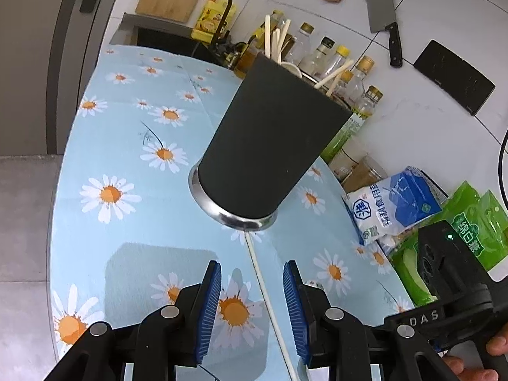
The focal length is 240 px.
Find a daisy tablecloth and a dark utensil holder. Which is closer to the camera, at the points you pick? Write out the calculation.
Daisy tablecloth: at (124, 131), depth ≈ 27.2 cm
Dark utensil holder: at (268, 143), depth ≈ 20.0 cm
Compare the depths: 20.0 < 27.2
Closer: dark utensil holder
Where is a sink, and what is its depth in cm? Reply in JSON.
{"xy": [167, 40], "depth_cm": 81.7}
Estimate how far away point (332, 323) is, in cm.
7.3
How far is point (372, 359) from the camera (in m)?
0.07
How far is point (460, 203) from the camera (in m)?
0.29
